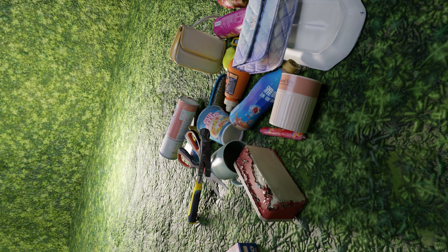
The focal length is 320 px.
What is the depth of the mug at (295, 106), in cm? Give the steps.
Opposite edges: (302, 76), (287, 129)
Physical size parallel to the image plane ≈ 11.5 cm
Size in pixels = √((302 − 287)² + (129 − 76)²) = 55 px
Distance = focal length × physical size ÷ size in pixels = 320 × 11.5 ÷ 55 = 66.9 cm
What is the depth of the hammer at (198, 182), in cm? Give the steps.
Opposite edges: (205, 128), (195, 223)
Physical size parallel to the image plane ≈ 26.4 cm
Size in pixels = √((205 − 195)² + (223 − 128)²) = 96 px
Distance = focal length × physical size ÷ size in pixels = 320 × 26.4 ÷ 96 = 88.0 cm
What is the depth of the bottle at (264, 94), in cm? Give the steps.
Opposite edges: (294, 61), (235, 127)
Physical size parallel to the image plane ≈ 21.0 cm
Size in pixels = √((294 − 235)² + (127 − 61)²) = 89 px
Distance = focal length × physical size ÷ size in pixels = 320 × 21.0 ÷ 89 = 75.5 cm
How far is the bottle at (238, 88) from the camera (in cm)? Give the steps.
Opposite edges: (234, 58), (225, 107)
Physical size parallel to the image plane ≈ 13.8 cm
Size in pixels = √((234 − 225)² + (107 − 58)²) = 50 px
Distance = focal length × physical size ÷ size in pixels = 320 × 13.8 ÷ 50 = 88.3 cm
